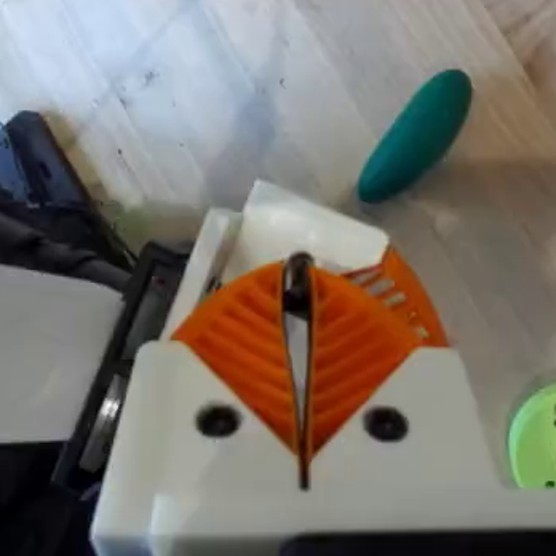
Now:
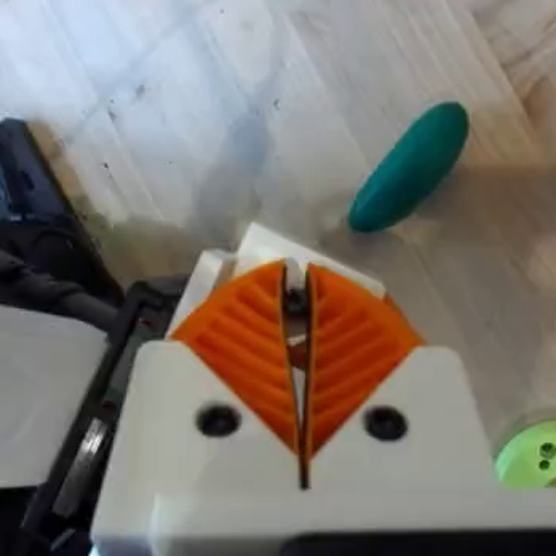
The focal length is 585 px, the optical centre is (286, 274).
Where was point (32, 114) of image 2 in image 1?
[46, 105]
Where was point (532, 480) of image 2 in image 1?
[547, 440]
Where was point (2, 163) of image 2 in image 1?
[20, 155]
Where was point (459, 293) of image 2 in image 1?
[469, 258]
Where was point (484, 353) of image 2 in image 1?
[497, 317]
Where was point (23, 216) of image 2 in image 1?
[41, 204]
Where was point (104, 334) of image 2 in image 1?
[119, 295]
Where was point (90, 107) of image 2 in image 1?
[101, 96]
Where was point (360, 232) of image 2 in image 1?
[368, 202]
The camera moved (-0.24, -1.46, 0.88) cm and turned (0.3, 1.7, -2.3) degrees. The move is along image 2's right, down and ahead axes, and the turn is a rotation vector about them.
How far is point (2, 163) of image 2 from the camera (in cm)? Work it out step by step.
Match in image 1: (20, 155)
Lens distortion: small
Without the rotation = (20, 155) rotated by (-0.3, -1.7, 2.3) degrees = (4, 145)
Disparity in y = 145 - 163 = -18 px
Pixels from centre = 145 - 274 = -129 px
Depth = (focal length * move down - pixels from centre * move ahead) / disparity = (585 * (-1.46) - (-129) * 0.88) / (-18) = (-854.1 - (-113.52)) / (-18) = -740.58 / (-18) = 41.1 cm
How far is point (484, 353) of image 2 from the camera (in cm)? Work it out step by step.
Match in image 1: (497, 317)
Lens distortion: small
Without the rotation = (497, 317) rotated by (-0.3, -1.7, 2.3) degrees = (476, 328)
Disparity in y = 328 - 353 = -25 px
Pixels from centre = 328 - 274 = 54 px
Depth = (focal length * move down - pixels from centre * move ahead) / disparity = (585 * (-1.46) - 54 * 0.88) / (-25) = (-854.1 - 47.52) / (-25) = -901.62 / (-25) = 36.1 cm
